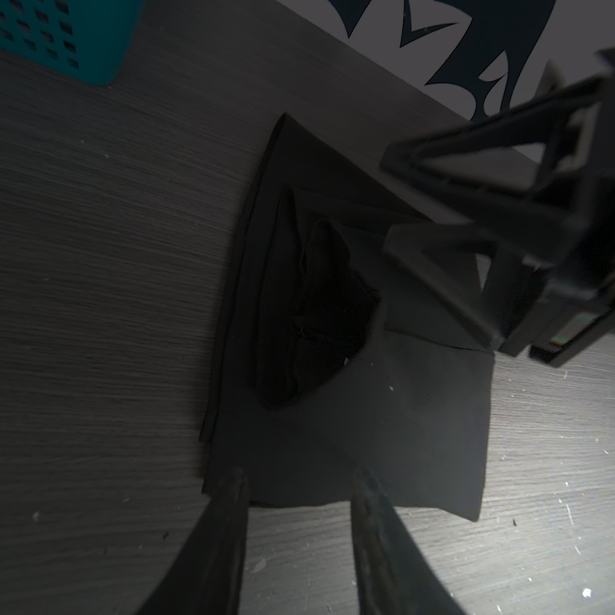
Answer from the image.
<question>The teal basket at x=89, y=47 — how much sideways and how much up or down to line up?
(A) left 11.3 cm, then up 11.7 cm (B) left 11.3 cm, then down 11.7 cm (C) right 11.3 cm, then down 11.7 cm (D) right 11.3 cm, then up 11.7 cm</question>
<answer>(A)</answer>
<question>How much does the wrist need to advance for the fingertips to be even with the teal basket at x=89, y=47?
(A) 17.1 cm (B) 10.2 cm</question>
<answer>(A)</answer>
